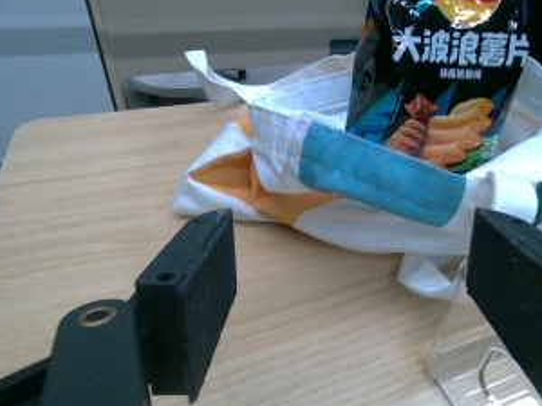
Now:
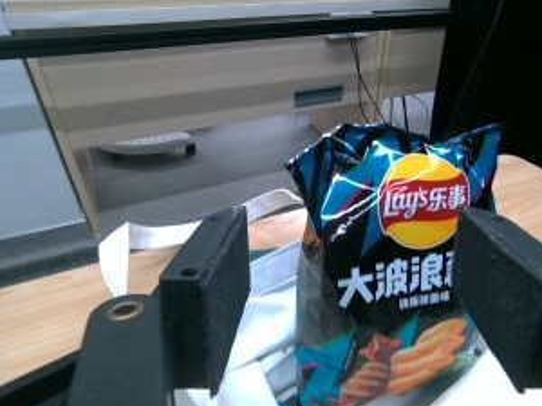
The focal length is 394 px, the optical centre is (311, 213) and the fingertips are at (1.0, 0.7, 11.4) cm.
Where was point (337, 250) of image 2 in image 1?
[394, 10]
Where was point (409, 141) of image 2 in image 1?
out of view
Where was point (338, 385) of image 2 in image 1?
[385, 139]
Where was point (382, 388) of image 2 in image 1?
[419, 151]
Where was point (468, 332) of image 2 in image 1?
[494, 119]
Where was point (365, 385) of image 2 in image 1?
[406, 143]
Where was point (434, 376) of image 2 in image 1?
[461, 156]
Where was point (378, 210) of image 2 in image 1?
out of view
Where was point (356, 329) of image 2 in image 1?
[404, 84]
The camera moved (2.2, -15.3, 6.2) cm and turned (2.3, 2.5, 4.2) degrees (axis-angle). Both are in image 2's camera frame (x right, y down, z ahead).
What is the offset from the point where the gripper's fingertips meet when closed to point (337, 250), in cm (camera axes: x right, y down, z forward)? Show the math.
In image 1: (394, 10)
Lens distortion: small
Corrected for the turn = (394, 10) rotated by (-2.3, -2.5, -4.2) degrees = (361, 26)
Disparity in y = 26 - 250 = -224 px
Pixels from centre = 26 - 213 = -187 px
Depth = (focal length * move down - pixels from centre * move ahead) / disparity = (394 * (-15.3) - (-187) * 6.2) / (-224) = (-6028.2 - (-1159.4)) / (-224) = -4868.8 / (-224) = 21.7 cm
Right of the camera = (x - centre x) * depth / focal length = (337 - 311) * 21.7 / 394 = 1.4 cm
Down from the camera = (y - centre y) * depth / focal length = (250 - 213) * 21.7 / 394 = 2.0 cm
Offset = (right, down, depth) - fingertips = (1.4, 2.0, 21.7) - (1.0, 0.7, 11.4) = (0.4, 1.3, 10.3) cm
Would closing now pinch that exact spot? no
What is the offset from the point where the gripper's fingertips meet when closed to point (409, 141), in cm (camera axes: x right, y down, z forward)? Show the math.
In image 1: out of view, so can't triangulate
Depth by eye ≈ 23.3 cm
Right of the camera = (x - centre x) * depth / focal length = (409 - 311) * 23.3 / 394 = 5.8 cm
Down from the camera = (y - centre y) * depth / focal length = (141 - 213) * 23.3 / 394 = -4.3 cm
Offset = (right, down, depth) - fingertips = (5.8, -4.3, 23.3) - (1.0, 0.7, 11.4) = (4.8, -5.0, 11.9) cm
Would closing now pinch that exact spot? no
